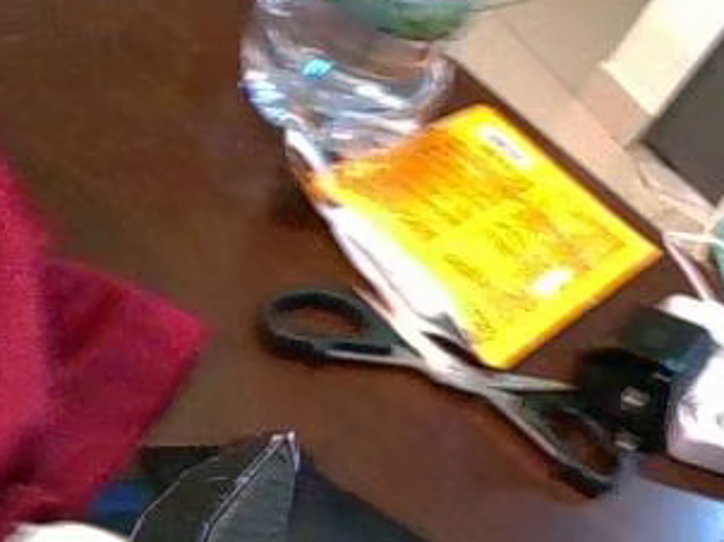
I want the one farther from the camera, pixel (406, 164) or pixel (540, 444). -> Pixel (406, 164).
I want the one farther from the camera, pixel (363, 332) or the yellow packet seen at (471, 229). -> The yellow packet seen at (471, 229).
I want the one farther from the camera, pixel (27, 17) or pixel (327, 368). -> Pixel (27, 17).
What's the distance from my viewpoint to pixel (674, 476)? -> 14.9 in.
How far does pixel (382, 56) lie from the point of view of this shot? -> 14.5 in.
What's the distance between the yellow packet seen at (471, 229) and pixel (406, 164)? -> 1.6 in.
